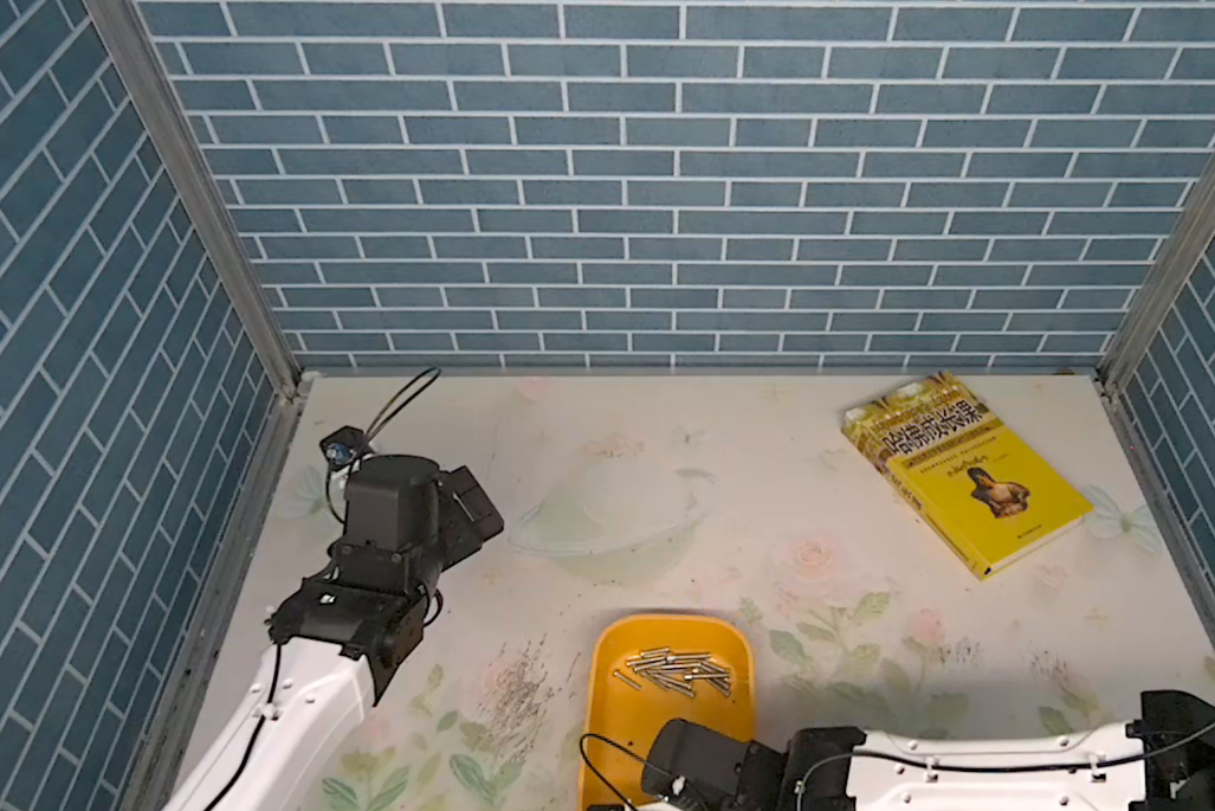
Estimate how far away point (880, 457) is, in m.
1.103
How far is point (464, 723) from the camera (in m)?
0.905
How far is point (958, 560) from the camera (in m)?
1.039
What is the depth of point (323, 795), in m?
0.866
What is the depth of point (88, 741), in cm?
84.5
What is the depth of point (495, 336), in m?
1.228
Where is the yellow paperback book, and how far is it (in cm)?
(997, 503), 105.4 cm
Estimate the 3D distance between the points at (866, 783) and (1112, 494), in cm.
72.7
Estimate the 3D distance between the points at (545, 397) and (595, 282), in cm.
17.5
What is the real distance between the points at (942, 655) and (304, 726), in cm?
69.4
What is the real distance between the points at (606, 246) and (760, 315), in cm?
23.3
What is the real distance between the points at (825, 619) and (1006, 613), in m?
0.210
